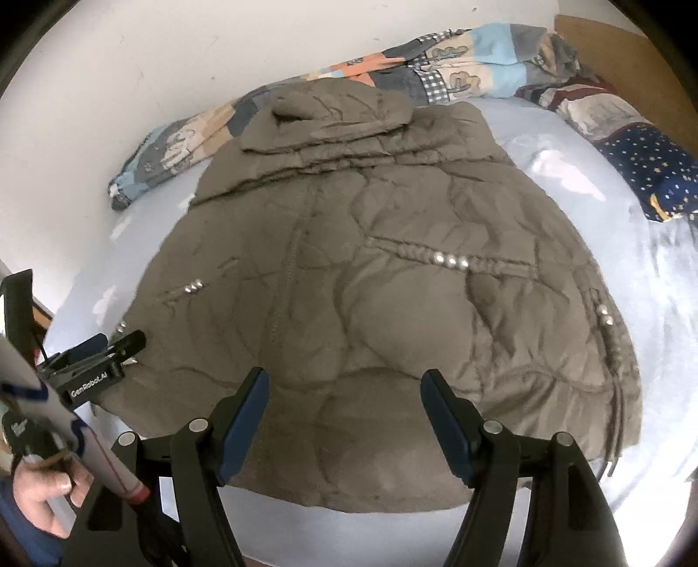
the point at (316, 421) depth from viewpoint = 14.1 cm.
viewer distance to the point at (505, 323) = 14.5 cm.
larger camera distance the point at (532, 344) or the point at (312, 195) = The point at (312, 195).
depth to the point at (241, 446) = 7.2 cm.
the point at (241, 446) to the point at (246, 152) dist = 42.1 cm.
